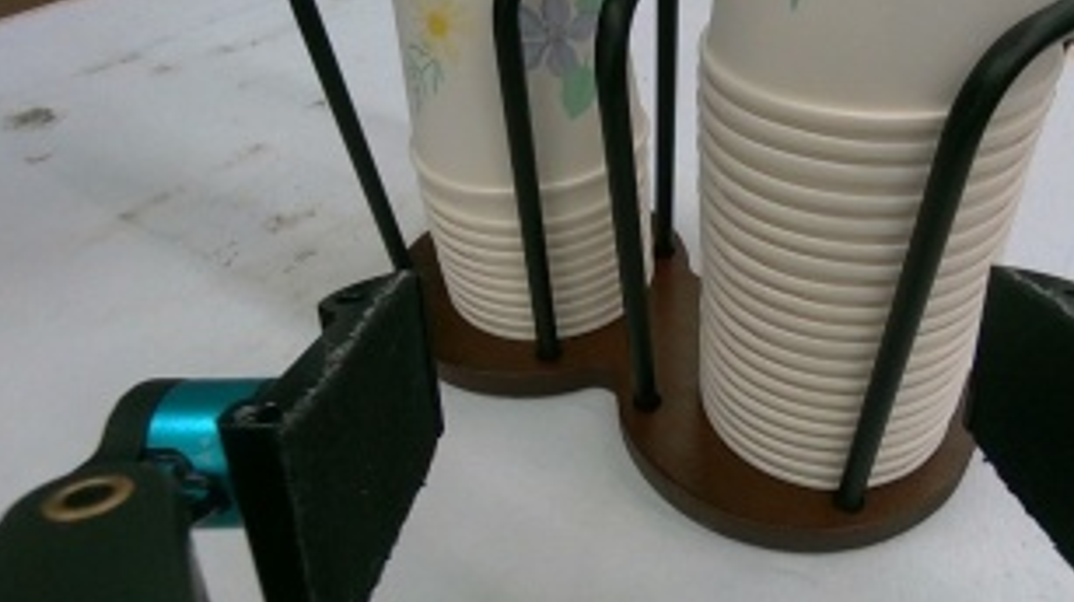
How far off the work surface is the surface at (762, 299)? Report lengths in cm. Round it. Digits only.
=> 7
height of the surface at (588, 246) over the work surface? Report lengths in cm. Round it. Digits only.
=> 4
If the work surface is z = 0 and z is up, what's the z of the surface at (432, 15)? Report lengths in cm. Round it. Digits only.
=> 11
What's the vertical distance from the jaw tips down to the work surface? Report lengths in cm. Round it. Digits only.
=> 9
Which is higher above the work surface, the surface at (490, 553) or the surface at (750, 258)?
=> surface at (750, 258)
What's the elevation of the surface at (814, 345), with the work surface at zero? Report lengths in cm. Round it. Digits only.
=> 6
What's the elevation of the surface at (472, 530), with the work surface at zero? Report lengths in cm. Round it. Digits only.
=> 0
